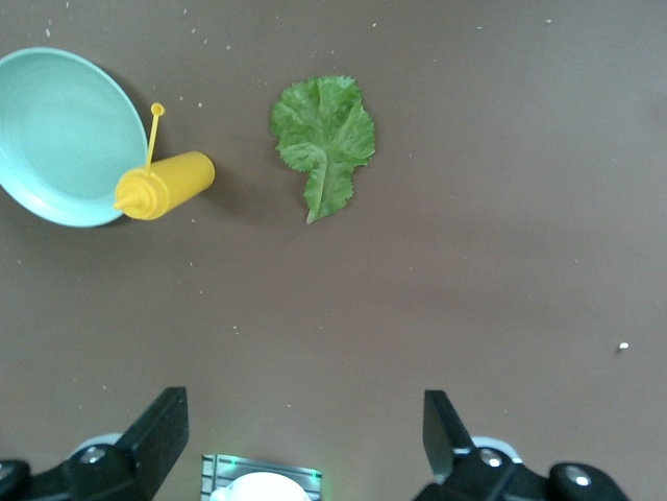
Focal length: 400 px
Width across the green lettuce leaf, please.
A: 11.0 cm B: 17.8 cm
A

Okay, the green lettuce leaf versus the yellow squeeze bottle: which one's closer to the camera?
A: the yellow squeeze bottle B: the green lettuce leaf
A

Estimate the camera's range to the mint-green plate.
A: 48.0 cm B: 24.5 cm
A

